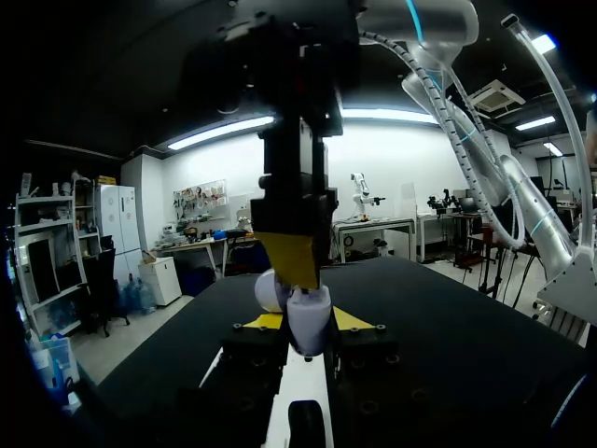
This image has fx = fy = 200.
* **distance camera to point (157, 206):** 2.828 m.
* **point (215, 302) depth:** 0.452 m.
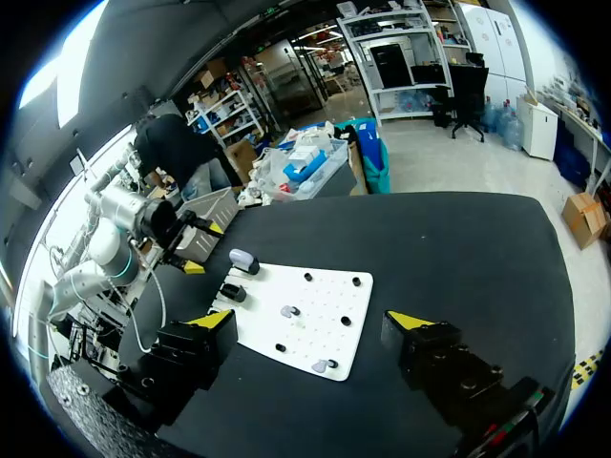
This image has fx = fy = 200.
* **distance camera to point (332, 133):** 0.991 m.
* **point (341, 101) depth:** 4.067 m.
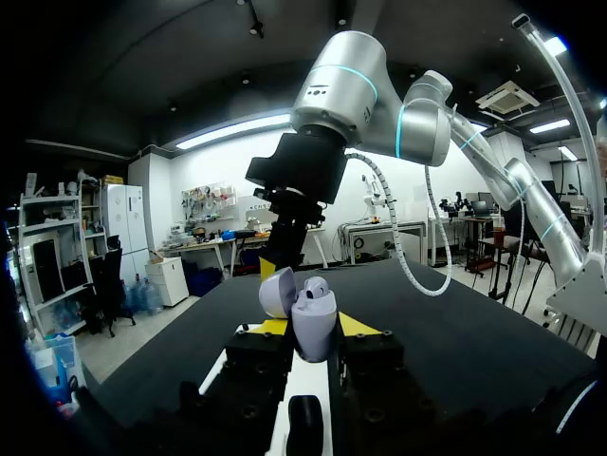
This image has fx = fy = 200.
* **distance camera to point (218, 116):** 2.540 m.
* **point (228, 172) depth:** 3.035 m.
